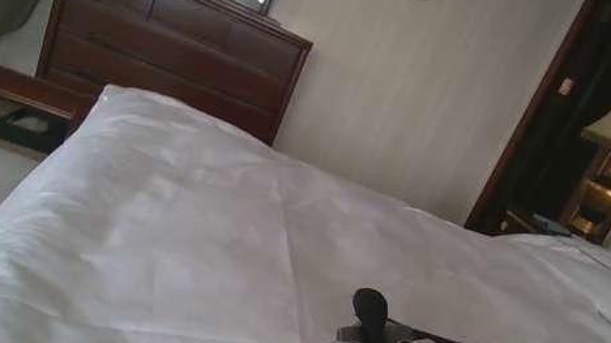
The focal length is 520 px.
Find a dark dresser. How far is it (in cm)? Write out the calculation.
Pixel: (129, 24)
Endpoints: (54, 8), (292, 89)
Apparent span = √((292 − 54)² + (89 − 8)²) = 251 px
Physical span ≈ 114.4 cm
Depth = focal length × physical span / apparent span = 520 × 114.4 / 251 = 237.0 cm
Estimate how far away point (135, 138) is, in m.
0.886
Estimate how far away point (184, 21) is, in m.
2.442
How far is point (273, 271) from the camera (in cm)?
62.0
